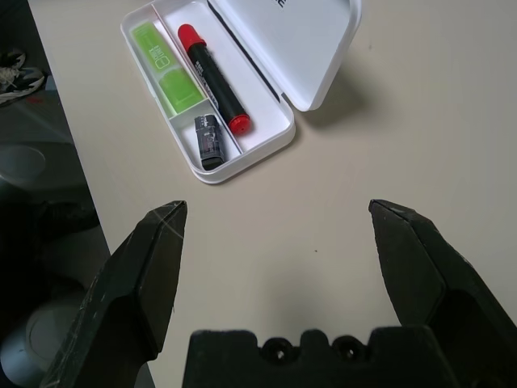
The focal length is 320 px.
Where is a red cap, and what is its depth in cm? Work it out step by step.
Pixel: (239, 125)
Endpoints: (230, 129), (250, 120)
Apparent size = √((250 - 230)² + (129 - 120)²) = 22 px
Actual size ≈ 1.7 cm
Depth = focal length · actual size / apparent size = 320 · 1.7 / 22 = 24.7 cm
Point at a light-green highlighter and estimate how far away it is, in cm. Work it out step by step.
Pixel: (178, 86)
Endpoints: (154, 73), (176, 59)
Apparent size = √((176 - 154)² + (73 - 59)²) = 26 px
Actual size ≈ 2.3 cm
Depth = focal length · actual size / apparent size = 320 · 2.3 / 26 = 28.3 cm
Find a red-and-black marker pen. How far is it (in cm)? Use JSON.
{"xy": [221, 94], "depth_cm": 25.1}
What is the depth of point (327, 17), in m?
0.19
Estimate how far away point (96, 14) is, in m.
0.34
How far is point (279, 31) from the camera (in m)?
0.24
